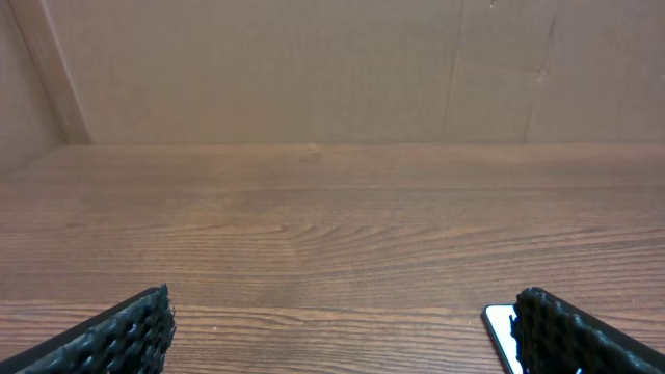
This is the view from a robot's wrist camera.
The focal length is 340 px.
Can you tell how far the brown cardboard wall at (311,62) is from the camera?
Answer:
around 55.7 centimeters
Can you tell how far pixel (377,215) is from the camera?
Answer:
around 41.7 centimeters
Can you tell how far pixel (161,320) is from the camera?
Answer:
around 9.2 centimeters
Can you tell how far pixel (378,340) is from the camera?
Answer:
around 26.6 centimeters
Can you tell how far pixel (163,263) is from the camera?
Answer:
around 35.0 centimeters
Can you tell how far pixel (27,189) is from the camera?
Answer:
around 49.4 centimeters
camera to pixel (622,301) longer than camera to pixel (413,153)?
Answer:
no
